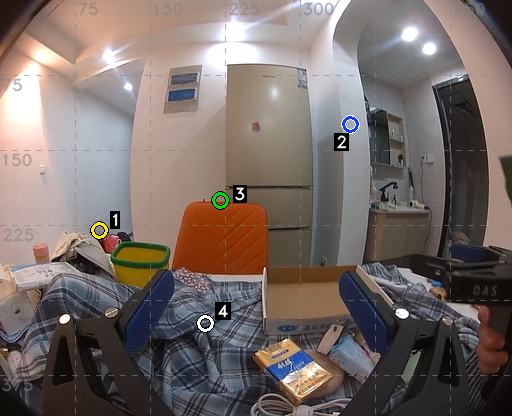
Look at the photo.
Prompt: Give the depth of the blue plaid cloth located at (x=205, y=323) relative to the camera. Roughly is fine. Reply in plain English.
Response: That's 11 in.

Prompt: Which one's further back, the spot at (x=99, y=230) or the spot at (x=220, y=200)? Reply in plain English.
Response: The spot at (x=99, y=230) is further away.

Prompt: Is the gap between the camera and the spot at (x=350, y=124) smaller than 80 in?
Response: yes

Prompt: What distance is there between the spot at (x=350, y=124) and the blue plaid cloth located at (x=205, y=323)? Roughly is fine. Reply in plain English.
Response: 56 in

